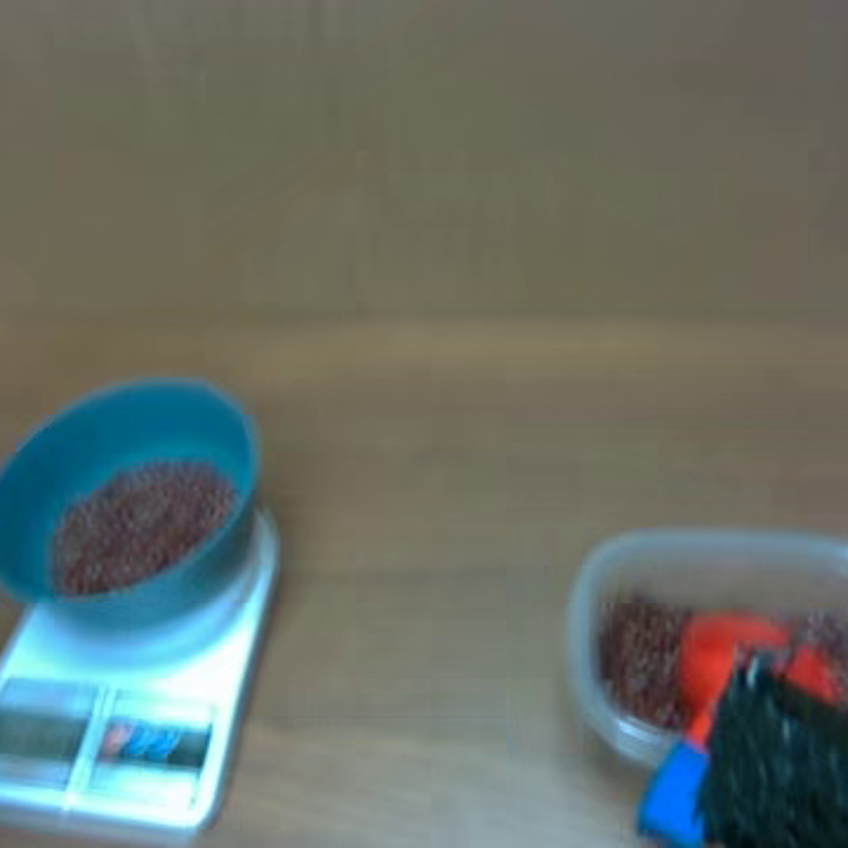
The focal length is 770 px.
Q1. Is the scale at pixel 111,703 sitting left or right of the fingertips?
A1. left

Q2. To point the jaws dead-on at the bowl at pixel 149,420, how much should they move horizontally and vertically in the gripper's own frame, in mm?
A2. 136 millimeters left, 140 millimeters down

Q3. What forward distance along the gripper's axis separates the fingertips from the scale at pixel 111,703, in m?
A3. approx. 0.255 meters

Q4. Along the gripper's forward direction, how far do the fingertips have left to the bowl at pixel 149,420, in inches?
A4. approx. 15.4 inches

